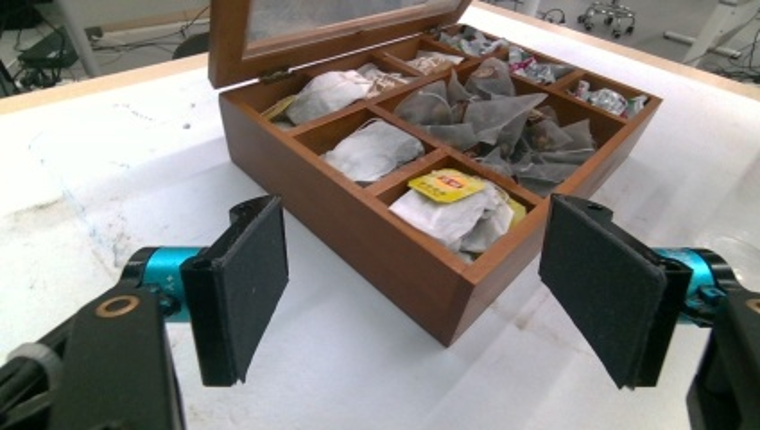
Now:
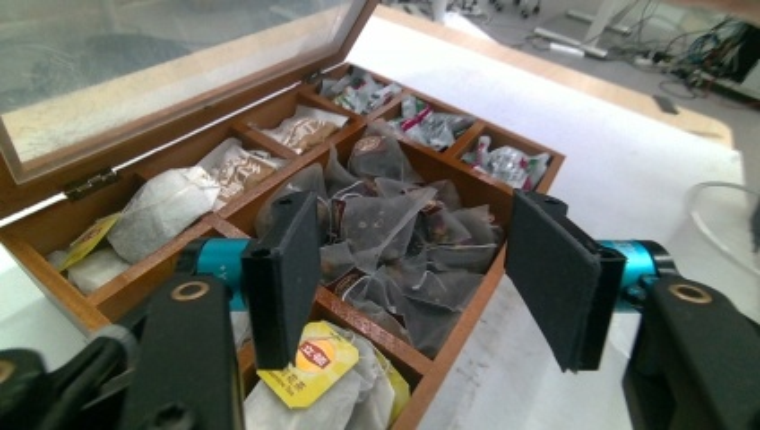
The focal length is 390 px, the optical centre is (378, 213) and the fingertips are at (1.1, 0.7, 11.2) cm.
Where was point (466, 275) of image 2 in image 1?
[568, 165]
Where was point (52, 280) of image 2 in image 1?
[262, 122]
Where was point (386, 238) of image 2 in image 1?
[502, 124]
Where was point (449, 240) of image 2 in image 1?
[551, 146]
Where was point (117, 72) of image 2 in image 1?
out of view
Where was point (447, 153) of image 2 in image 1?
[550, 86]
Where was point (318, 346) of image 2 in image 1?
[452, 179]
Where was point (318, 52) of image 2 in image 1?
[440, 7]
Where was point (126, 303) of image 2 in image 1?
[308, 141]
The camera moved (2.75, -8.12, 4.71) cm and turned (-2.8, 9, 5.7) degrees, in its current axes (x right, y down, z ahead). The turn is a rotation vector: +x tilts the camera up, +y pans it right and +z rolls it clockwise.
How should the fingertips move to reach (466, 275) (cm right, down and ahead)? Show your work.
In image 1: (568, 165)
Lens distortion: small
With the camera's turn undone = (568, 165) rotated by (2.8, -9, -5.7) degrees = (492, 134)
Shift in y = 134 - 275 = -141 px
Pixels from centre = 134 - 213 = -79 px
Depth = (focal length · move down - pixels from centre · move ahead) / shift = (390 · (-8.12) - (-79) · 4.71) / (-141) = (-3166.8 - (-372.09)) / (-141) = -2794.71 / (-141) = 19.8 cm
Right of the camera = (x - centre x) · depth / focal length = (466 - 378) · 19.8 / 390 = 4.5 cm
Down from the camera = (y - centre y) · depth / focal length = (275 - 213) · 19.8 / 390 = 3.1 cm
From the fingertips = (right, down, depth) - fingertips = (4.5, 3.1, 19.8) - (1.1, 0.7, 11.2) = (3.4, 2.4, 8.6) cm
Between the fingers? no
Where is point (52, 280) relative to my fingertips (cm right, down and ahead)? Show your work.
In image 1: (262, 122)
Lens distortion: small
With the camera's turn undone = (262, 122) rotated by (2.8, -9, -5.7) degrees = (179, 111)
Shift in y = 111 - 280 = -169 px
Pixels from centre = 111 - 213 = -102 px
Depth = (focal length · move down - pixels from centre · move ahead) / shift = (390 · (-8.12) - (-102) · 4.71) / (-169) = (-3166.8 - (-480.42)) / (-169) = -2686.38 / (-169) = 15.9 cm
Right of the camera ≈ -13.5 cm
Down from the camera ≈ 2.8 cm
From the fingertips = (right, down, depth) - fingertips = (-13.5, 2.8, 15.9) - (1.1, 0.7, 11.2) = (-14.6, 2.1, 4.7) cm
Between the fingers? no
